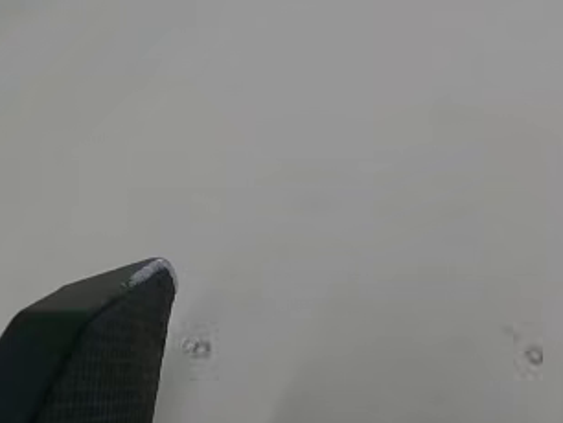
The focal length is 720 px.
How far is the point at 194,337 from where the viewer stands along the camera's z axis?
0.434 feet

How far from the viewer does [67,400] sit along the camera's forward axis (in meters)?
0.069

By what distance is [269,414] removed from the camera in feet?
0.398

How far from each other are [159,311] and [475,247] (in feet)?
0.228

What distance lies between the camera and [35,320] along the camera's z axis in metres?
0.076

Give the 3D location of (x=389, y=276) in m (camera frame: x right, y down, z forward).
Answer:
(0.021, 0.013, 0.140)

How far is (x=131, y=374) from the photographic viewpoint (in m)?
0.089

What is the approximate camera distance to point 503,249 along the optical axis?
0.142 metres

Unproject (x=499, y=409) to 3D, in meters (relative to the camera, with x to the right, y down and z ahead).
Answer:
(0.037, 0.034, 0.119)

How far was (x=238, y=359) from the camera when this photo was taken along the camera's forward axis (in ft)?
0.423

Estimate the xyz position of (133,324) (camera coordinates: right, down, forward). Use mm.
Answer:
(-18, 14, 90)

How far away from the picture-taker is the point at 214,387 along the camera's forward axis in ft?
0.411

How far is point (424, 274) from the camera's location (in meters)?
0.139

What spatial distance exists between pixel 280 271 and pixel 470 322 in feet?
0.123
